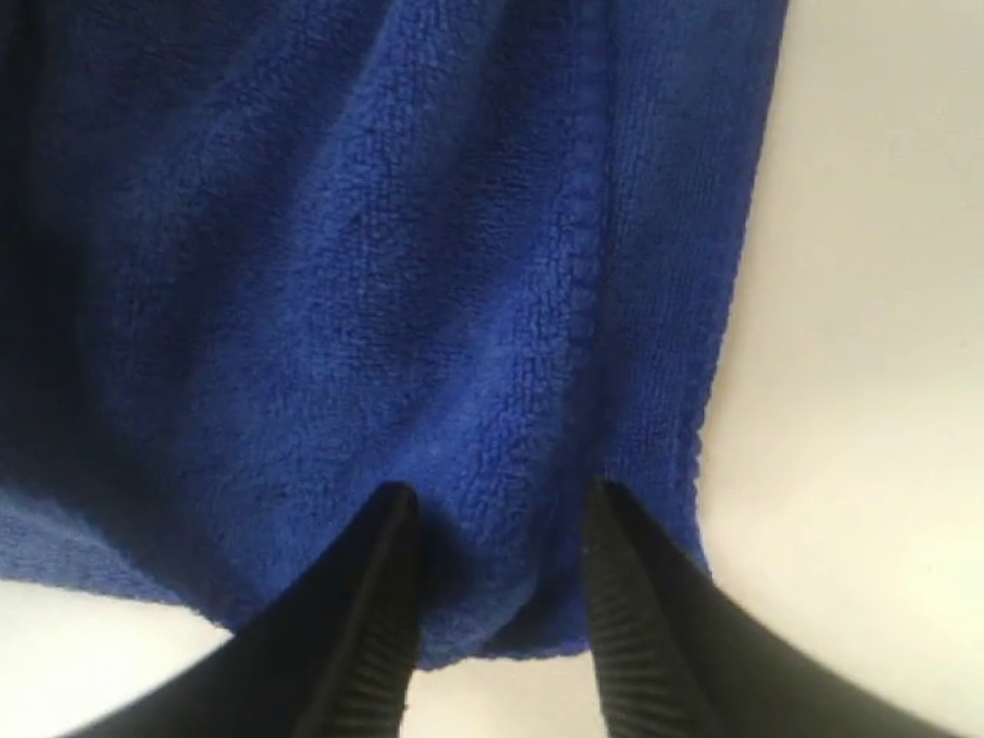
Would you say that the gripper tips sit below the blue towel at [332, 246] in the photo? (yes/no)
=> yes
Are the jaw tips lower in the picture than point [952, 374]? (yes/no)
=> yes
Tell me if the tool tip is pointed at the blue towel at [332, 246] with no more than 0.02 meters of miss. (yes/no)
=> no
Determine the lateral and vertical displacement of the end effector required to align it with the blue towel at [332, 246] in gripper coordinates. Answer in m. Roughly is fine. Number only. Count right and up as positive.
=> [-0.03, 0.04]
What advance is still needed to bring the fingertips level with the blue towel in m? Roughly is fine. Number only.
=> 0.02
